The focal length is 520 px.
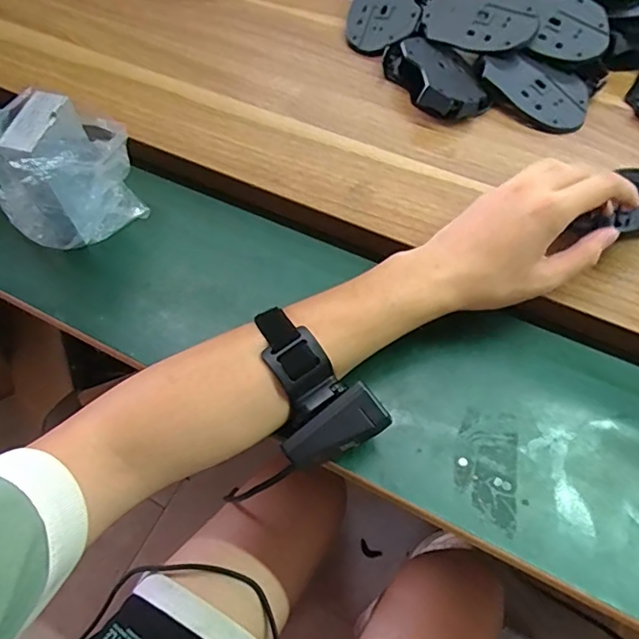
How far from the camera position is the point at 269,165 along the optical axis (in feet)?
1.535

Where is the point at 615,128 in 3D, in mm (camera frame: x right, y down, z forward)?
(274, -177, 510)

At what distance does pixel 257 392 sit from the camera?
0.327 metres

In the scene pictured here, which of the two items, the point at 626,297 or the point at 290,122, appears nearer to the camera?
the point at 626,297

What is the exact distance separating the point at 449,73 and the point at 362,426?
0.370m

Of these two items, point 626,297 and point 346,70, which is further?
point 346,70

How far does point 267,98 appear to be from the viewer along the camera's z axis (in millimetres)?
513

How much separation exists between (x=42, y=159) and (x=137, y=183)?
11.0 centimetres

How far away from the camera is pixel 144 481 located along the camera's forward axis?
0.316 metres

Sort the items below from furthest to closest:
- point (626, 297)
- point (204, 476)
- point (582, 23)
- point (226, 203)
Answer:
point (204, 476)
point (582, 23)
point (226, 203)
point (626, 297)

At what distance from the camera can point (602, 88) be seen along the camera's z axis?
0.531 m

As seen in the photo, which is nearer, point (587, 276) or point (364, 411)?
point (364, 411)

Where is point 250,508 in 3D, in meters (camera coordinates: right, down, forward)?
(-0.069, 0.188, 0.502)

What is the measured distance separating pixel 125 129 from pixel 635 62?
1.665ft

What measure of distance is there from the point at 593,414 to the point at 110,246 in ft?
1.350

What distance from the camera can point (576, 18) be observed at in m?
0.529

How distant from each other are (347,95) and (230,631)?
1.677ft

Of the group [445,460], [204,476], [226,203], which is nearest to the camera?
[445,460]

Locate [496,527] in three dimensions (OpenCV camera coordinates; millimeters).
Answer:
(115, 137, 343)

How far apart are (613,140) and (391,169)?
21.1cm

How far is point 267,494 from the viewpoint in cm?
50.1

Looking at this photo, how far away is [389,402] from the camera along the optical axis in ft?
1.255

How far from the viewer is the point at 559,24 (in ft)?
1.729
